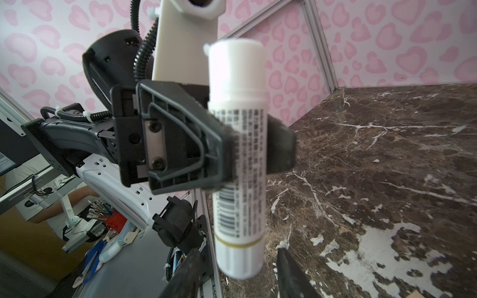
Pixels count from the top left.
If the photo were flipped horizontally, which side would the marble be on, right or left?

Left

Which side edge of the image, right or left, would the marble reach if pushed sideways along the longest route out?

Left

